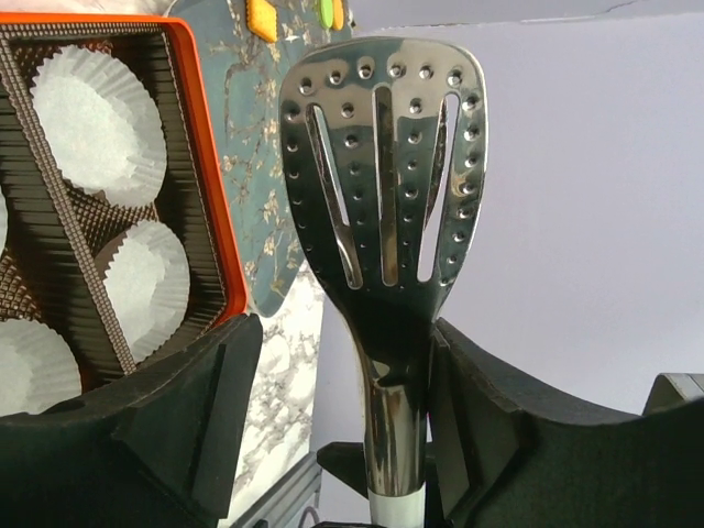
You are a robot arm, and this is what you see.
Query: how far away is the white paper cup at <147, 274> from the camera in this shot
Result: about 30.1 cm
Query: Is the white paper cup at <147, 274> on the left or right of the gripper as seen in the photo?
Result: left
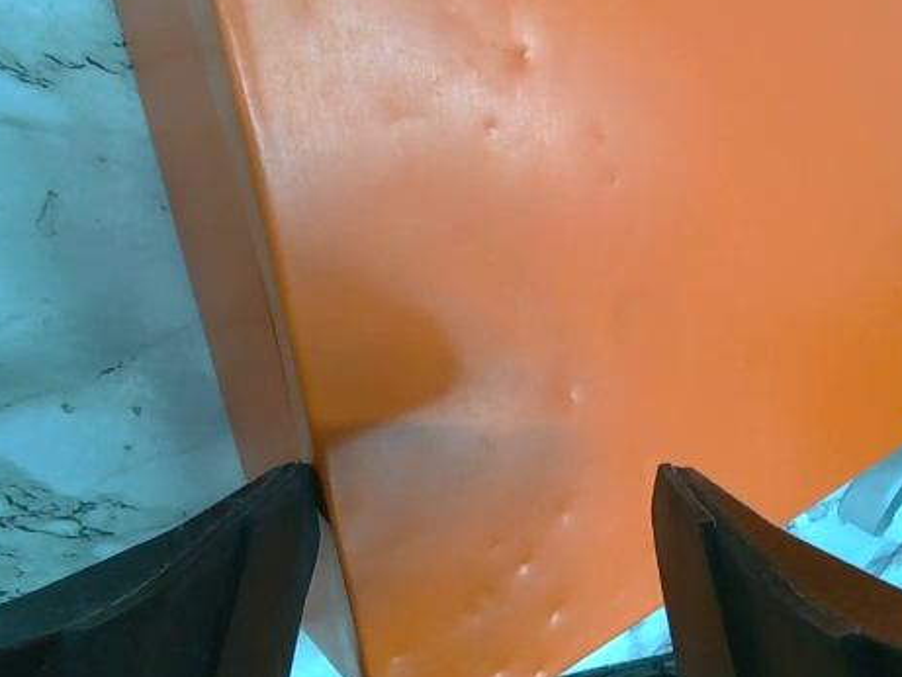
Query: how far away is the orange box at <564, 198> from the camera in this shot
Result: about 15.5 cm
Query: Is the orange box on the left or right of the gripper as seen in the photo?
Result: right
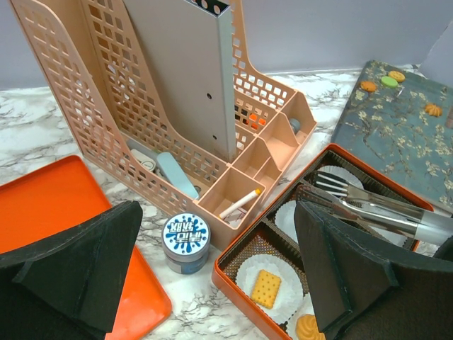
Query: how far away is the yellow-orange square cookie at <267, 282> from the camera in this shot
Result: about 39.0 cm
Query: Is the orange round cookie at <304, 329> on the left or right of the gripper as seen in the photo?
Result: right
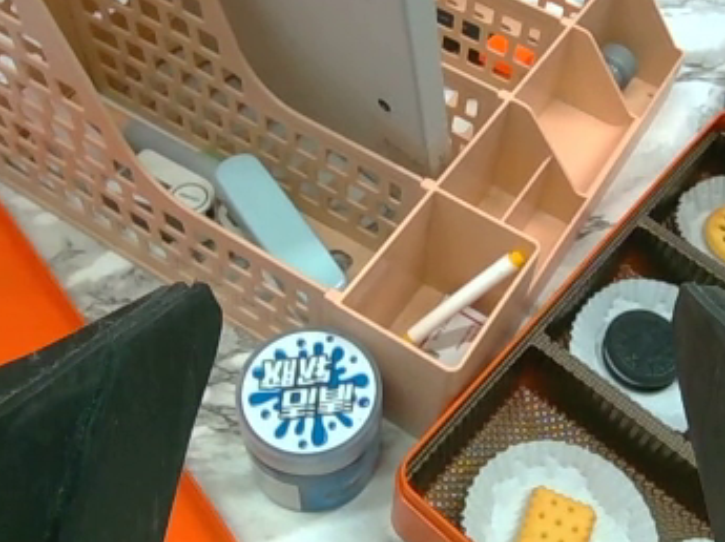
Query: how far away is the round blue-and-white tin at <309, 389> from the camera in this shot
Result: about 36.5 cm
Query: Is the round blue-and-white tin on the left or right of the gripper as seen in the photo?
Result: left
